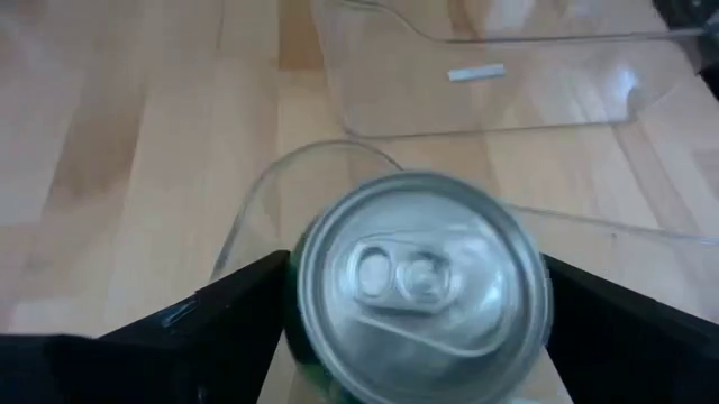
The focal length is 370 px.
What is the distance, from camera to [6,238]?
0.678 ft

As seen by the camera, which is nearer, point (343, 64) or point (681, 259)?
point (681, 259)

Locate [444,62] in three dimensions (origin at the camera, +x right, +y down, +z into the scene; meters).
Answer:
(0.061, -0.108, 0.273)

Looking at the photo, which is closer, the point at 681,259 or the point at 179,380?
the point at 179,380

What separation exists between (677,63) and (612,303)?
12.38 inches

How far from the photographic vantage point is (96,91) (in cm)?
25.2

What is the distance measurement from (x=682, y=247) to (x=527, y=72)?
15.3 centimetres

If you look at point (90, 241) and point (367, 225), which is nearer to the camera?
point (367, 225)

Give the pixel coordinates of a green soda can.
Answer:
(421, 282)

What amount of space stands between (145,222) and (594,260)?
0.871 ft

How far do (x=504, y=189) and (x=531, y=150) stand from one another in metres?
0.037

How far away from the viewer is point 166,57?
266mm

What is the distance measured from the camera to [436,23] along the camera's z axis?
29.0 cm

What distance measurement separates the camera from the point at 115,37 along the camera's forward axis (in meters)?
0.273

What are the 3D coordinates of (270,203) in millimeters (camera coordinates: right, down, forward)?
(-56, -2, 221)

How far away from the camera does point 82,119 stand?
0.794 feet

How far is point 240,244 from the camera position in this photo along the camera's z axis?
0.689 feet

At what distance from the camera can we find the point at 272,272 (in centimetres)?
9.1
